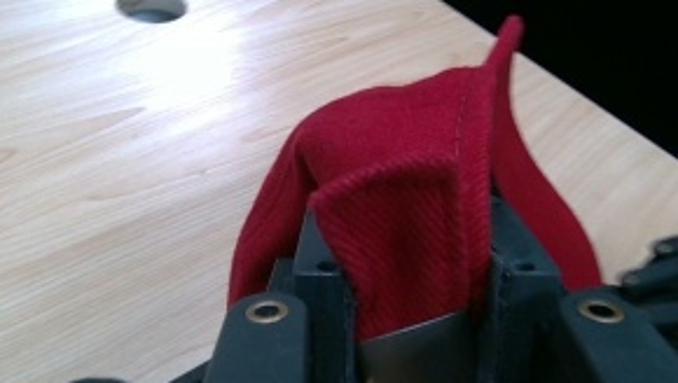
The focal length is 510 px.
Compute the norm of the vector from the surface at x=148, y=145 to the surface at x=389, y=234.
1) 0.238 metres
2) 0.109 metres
1
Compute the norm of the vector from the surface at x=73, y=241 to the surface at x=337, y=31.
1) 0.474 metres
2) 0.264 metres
2
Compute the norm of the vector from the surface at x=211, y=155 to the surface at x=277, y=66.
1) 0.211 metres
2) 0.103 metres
2
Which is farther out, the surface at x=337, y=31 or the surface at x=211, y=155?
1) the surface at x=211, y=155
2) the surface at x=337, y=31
2
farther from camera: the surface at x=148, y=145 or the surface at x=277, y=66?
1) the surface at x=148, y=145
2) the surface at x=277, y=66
2
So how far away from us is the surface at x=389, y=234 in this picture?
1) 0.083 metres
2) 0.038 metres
1
